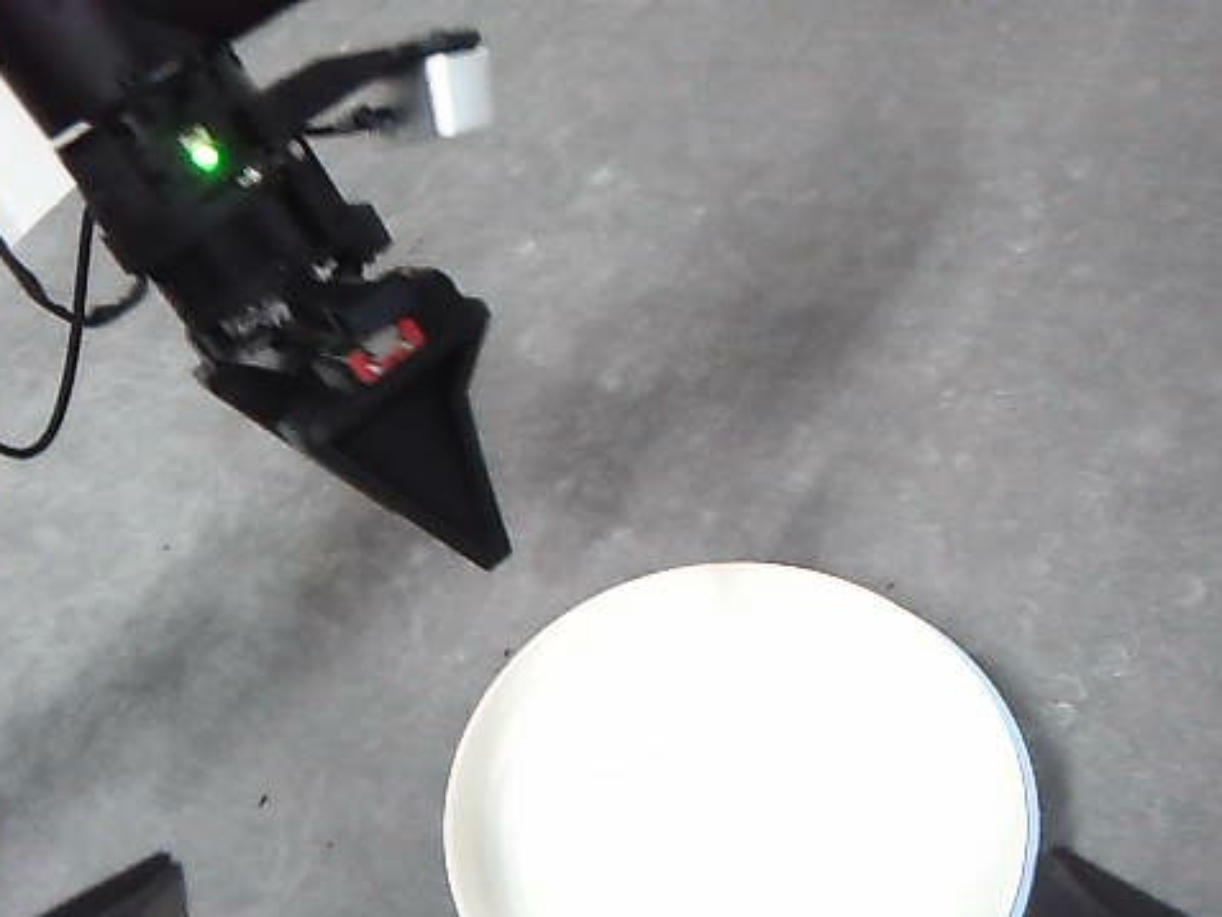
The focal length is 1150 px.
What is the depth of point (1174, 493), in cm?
47.0
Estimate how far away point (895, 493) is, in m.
0.507
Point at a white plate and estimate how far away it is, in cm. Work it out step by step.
Position in the image: (744, 826)
Edges: (447, 831), (1038, 831)
Apparent size = 1038 - 447 = 591 px
True size ≈ 20.8 cm
Depth = focal length × true size / apparent size = 1150 × 20.8 / 591 = 40.5 cm
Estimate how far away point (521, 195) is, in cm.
71.0
